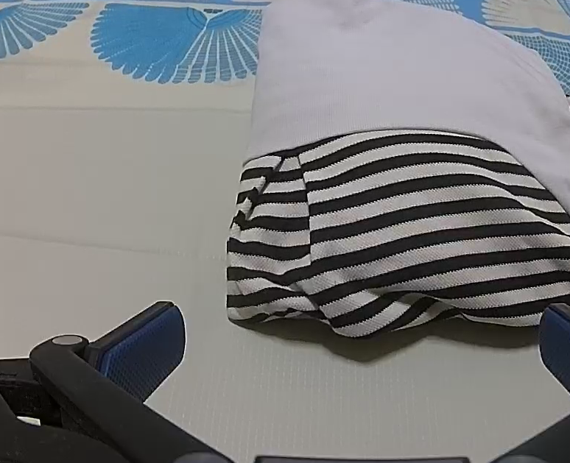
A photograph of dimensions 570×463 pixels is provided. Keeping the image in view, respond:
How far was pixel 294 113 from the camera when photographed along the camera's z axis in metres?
0.334

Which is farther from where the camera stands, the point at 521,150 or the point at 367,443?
the point at 521,150

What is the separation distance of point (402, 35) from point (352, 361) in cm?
22.9

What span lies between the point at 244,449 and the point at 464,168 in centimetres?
19.6

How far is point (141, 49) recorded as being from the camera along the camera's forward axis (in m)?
0.518

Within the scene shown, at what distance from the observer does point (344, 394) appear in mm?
294

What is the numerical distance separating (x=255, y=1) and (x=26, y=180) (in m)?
0.338

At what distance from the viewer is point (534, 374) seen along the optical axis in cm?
29.4

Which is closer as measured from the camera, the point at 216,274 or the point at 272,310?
the point at 272,310

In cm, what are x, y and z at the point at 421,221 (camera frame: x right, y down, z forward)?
(7.3, -0.5, 28.8)

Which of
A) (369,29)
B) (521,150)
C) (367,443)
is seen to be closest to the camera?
(367,443)

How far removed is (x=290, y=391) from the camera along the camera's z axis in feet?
0.971

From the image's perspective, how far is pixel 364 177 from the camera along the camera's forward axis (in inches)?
11.75

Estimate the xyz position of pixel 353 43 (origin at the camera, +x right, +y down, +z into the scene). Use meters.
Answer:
(0.045, -0.130, 0.360)

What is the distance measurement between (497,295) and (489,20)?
16.64 inches

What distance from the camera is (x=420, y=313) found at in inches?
11.91

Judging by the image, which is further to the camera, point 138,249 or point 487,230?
point 138,249

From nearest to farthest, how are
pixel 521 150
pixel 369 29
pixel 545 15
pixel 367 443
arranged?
1. pixel 367 443
2. pixel 521 150
3. pixel 369 29
4. pixel 545 15

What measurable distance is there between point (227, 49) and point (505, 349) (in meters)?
0.381

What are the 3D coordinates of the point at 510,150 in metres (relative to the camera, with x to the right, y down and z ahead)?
(0.139, -0.049, 0.315)

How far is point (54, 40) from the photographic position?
533 millimetres

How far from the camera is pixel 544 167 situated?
0.313 metres

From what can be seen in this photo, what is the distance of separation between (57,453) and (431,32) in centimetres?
38.6
